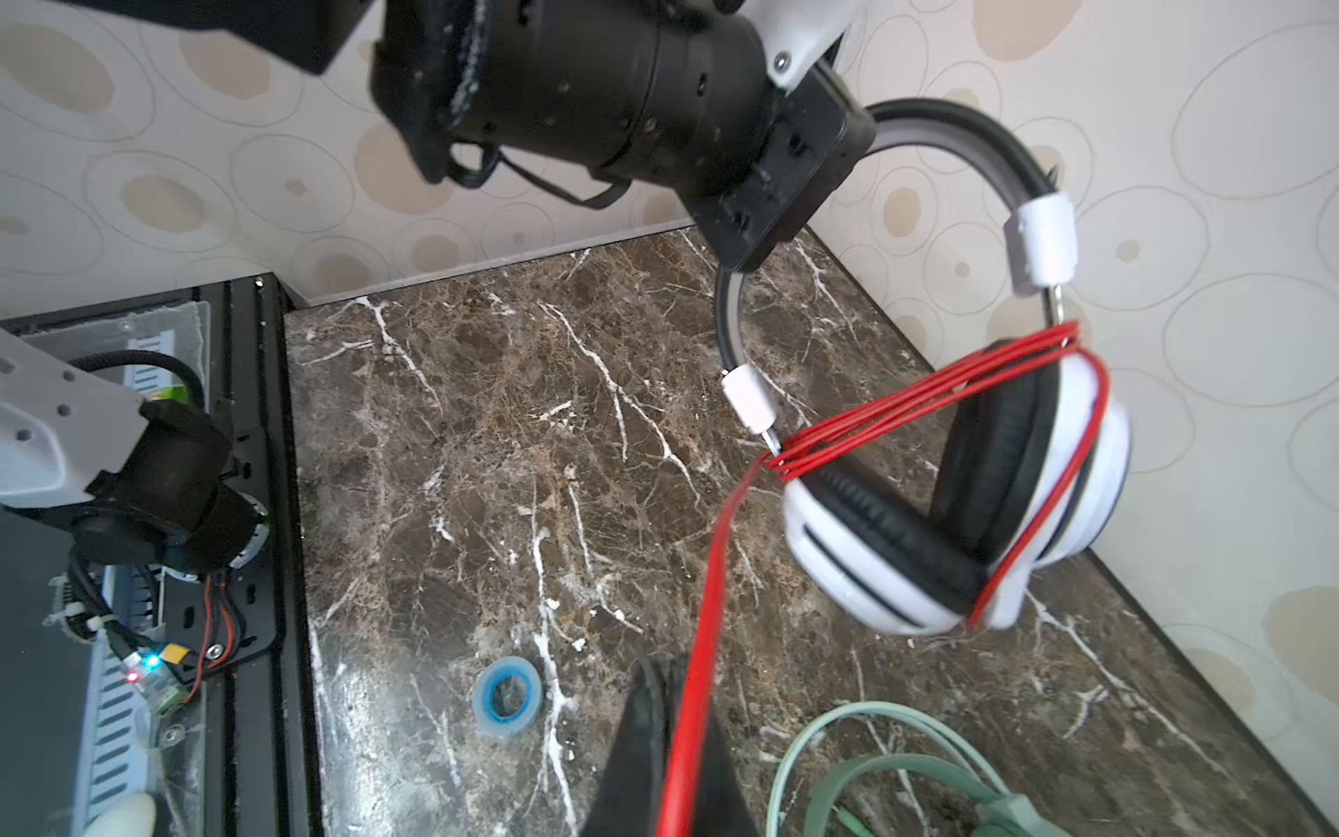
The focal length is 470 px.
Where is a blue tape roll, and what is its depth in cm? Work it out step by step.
Location: (513, 667)
Endpoints: (472, 696), (542, 696)
Apparent size = 542 - 472 = 70 px
Physical size ~ 5.1 cm
Depth = focal length * physical size / apparent size = 470 * 5.1 / 70 = 34.2 cm
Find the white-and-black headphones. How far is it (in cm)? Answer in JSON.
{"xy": [904, 568], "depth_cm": 19.4}
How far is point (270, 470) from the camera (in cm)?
42.8
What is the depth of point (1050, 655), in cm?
43.6
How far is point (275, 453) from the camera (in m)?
0.441
